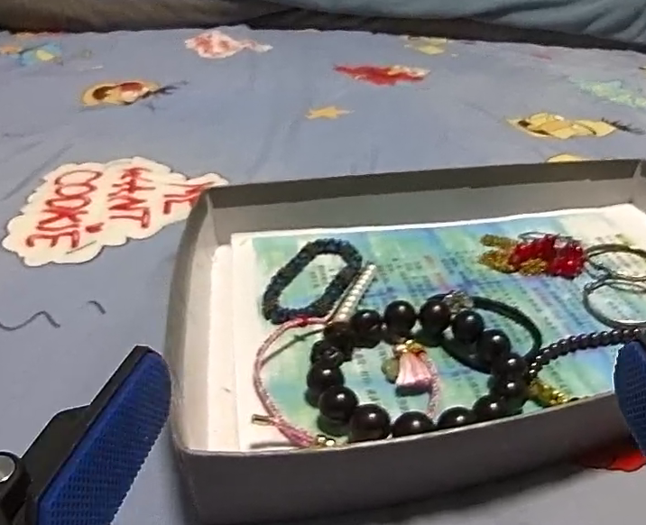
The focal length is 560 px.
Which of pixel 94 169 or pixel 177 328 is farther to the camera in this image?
pixel 94 169

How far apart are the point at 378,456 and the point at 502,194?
22.8 centimetres

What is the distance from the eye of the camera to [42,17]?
96.0cm

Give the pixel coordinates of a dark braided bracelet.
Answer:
(305, 280)

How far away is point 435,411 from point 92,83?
61.6 centimetres

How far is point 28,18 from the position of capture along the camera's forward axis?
95.8 cm

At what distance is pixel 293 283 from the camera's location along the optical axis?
0.912ft

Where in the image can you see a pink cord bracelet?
(273, 365)

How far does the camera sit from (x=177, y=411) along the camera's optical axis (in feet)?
0.522

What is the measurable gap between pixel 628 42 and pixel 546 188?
1.006 metres

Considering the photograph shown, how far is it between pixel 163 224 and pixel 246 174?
0.300 feet

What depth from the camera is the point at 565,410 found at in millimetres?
153

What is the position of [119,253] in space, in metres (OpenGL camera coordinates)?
(-0.114, 0.003, -0.296)

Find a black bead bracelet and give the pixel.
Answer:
(422,374)

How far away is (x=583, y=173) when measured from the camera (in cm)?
33.3

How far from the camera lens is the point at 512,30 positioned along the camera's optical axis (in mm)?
1053

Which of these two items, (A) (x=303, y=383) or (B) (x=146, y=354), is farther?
(A) (x=303, y=383)

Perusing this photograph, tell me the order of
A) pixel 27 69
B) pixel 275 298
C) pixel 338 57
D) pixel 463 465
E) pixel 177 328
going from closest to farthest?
pixel 463 465 → pixel 177 328 → pixel 275 298 → pixel 27 69 → pixel 338 57

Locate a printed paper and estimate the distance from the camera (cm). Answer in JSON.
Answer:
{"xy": [576, 230], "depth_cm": 32.1}

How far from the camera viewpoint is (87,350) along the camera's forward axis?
22.6 centimetres

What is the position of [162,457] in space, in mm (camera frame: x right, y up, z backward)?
(-57, -69, -182)
